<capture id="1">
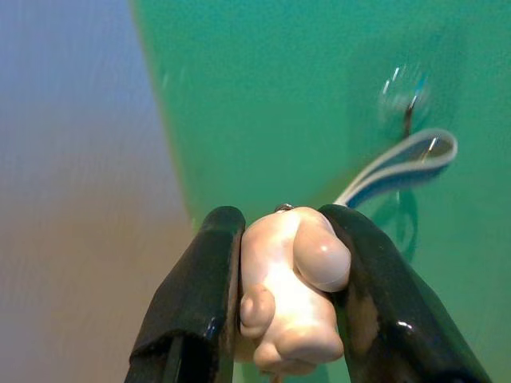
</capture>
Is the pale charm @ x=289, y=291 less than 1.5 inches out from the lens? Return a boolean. False
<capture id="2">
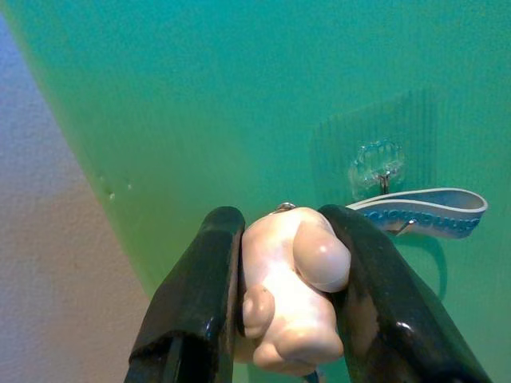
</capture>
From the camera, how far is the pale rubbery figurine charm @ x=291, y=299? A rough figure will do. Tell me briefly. 3 inches, roughly.
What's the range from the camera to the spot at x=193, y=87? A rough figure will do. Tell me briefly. 4 inches.
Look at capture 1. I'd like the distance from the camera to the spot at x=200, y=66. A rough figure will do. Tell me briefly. Around 4 inches.
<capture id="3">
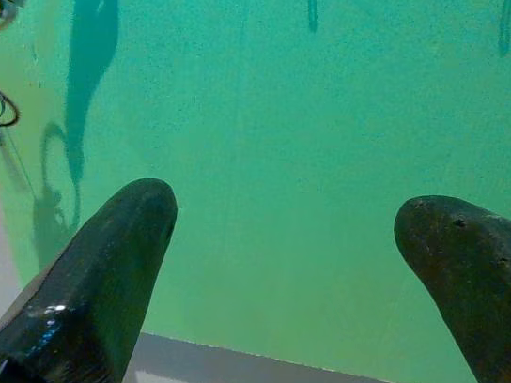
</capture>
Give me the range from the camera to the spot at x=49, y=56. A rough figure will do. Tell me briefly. That's 8 inches.
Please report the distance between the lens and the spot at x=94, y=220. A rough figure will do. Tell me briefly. Estimated at 3 inches.
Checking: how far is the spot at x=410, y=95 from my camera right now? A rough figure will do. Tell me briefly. Depth: 8 inches.
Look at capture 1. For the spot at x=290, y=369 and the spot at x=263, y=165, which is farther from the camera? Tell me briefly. The spot at x=263, y=165 is farther.
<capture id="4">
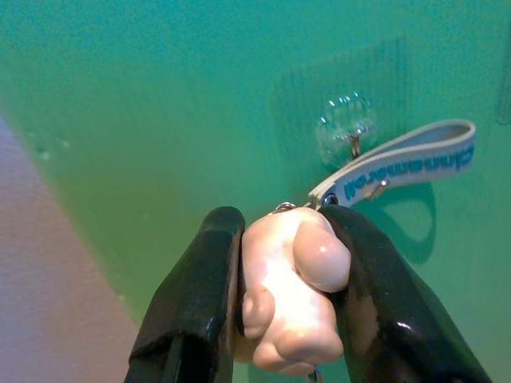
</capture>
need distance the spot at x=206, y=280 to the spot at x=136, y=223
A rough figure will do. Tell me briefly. Looks like 2 inches.
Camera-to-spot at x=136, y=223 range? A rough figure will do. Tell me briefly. The spot at x=136, y=223 sits about 4 inches away.
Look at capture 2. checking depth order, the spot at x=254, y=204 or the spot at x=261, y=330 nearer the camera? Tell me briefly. That's the spot at x=261, y=330.
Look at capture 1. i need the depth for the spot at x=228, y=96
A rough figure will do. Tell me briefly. The camera is 4 inches from the spot at x=228, y=96.
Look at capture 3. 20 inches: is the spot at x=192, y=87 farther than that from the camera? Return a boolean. False
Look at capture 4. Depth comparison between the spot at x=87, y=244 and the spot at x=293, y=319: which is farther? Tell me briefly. My answer is the spot at x=87, y=244.
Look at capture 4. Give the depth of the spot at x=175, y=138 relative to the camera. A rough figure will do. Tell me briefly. Depth: 4 inches.
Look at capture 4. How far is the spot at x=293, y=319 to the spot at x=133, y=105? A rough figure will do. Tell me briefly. It's about 3 inches.
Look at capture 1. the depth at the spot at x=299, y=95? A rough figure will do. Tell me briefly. I'd estimate 4 inches.
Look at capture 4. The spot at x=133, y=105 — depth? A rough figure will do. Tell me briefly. That's 4 inches.
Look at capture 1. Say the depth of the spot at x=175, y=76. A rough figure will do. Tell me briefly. The depth is 4 inches.
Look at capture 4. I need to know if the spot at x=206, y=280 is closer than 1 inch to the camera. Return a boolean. False
